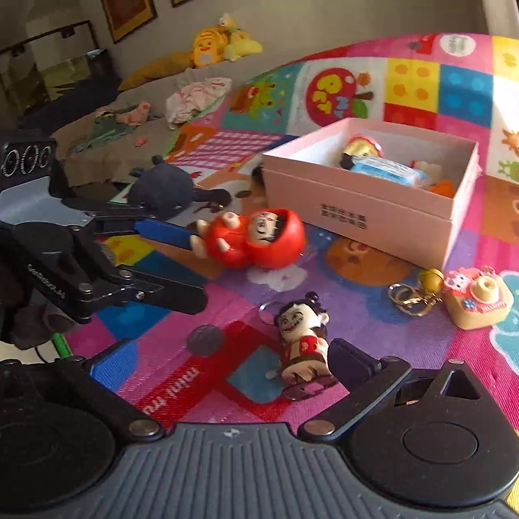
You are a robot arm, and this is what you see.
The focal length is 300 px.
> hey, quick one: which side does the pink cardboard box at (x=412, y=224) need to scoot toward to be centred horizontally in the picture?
left
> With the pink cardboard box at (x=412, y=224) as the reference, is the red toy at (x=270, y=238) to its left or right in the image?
left
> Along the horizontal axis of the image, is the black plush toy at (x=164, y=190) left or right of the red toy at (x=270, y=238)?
left
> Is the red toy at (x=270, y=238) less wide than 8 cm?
Yep
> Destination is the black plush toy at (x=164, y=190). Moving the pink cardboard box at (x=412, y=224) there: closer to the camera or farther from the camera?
farther
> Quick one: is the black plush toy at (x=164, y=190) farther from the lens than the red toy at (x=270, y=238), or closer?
farther
